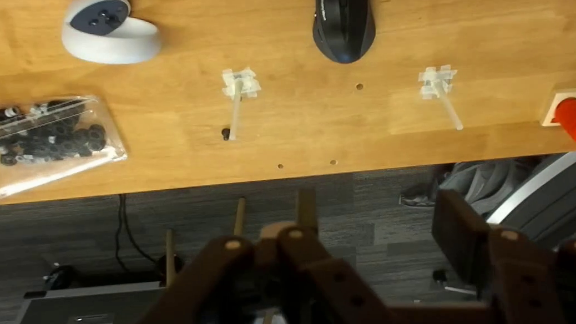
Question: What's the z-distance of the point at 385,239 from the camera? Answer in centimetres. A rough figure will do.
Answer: 196

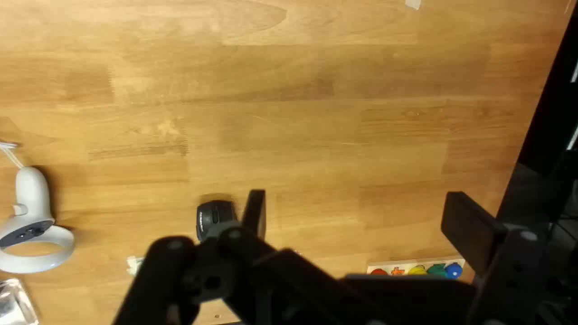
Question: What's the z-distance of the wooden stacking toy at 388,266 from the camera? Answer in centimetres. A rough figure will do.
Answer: 65

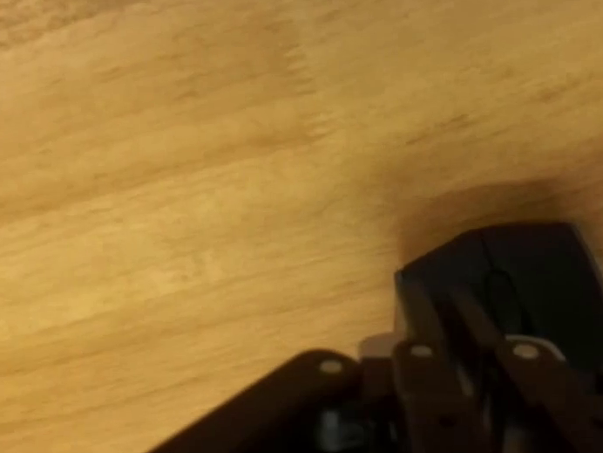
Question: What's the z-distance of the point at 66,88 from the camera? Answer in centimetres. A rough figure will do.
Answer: 18

